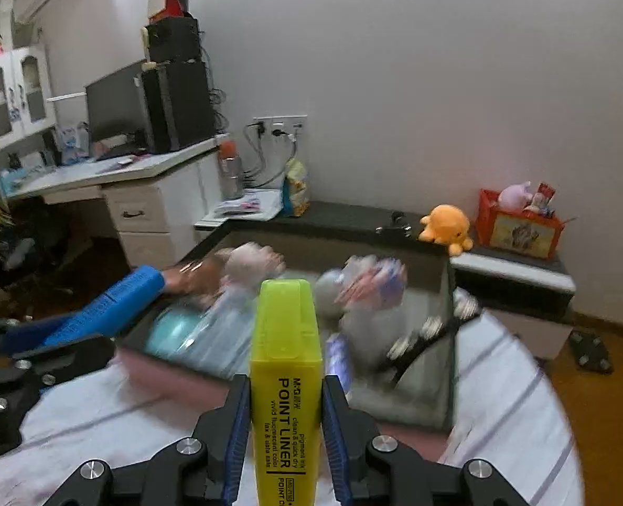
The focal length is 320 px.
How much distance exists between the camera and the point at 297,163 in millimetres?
1320

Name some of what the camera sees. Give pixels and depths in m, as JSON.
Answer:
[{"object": "yellow highlighter", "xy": [286, 390], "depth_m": 0.101}]

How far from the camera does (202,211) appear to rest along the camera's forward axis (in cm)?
128.1

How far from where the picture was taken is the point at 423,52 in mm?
1004

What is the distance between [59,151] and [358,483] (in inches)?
101.74

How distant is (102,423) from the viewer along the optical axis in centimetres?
20.5

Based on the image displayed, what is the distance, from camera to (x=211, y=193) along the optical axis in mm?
1331

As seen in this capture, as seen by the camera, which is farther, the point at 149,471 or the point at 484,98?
the point at 484,98

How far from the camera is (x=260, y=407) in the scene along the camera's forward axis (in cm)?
9.9

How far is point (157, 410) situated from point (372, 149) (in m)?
1.24

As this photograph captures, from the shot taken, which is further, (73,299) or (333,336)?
(73,299)

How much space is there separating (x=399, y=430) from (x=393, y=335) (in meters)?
0.09

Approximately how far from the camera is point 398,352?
0.23m

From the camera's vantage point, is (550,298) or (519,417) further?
(550,298)

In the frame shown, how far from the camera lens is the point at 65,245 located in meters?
1.50

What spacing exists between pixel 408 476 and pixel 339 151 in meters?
1.35

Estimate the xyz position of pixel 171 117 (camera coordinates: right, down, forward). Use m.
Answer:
(-0.516, -0.539, 1.084)

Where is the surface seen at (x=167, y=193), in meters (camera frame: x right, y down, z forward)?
(-0.505, -0.228, 1.066)
